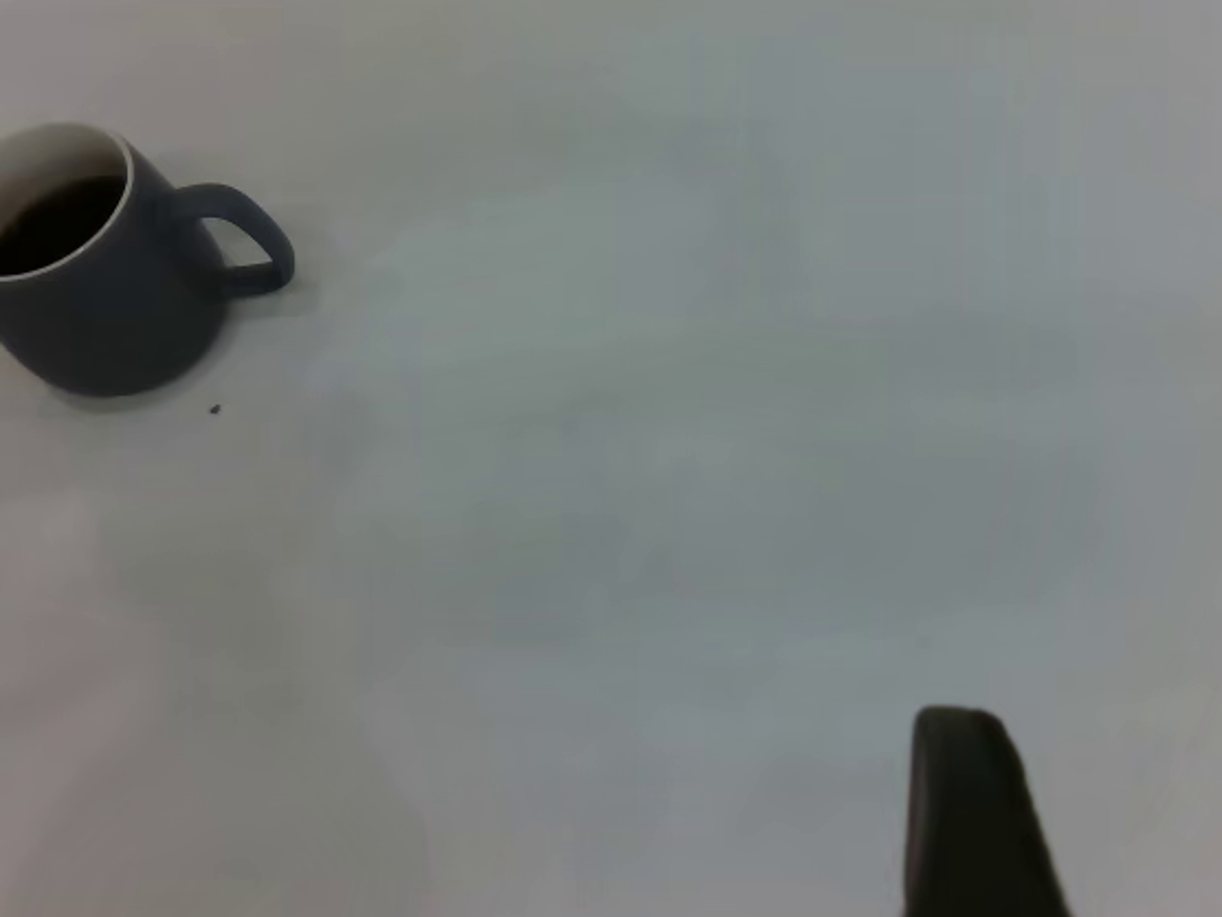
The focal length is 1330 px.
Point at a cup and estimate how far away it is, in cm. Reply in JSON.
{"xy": [100, 280], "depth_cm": 50.7}
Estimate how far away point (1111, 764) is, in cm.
46.1
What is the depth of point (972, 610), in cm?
49.2
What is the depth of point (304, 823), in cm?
47.1
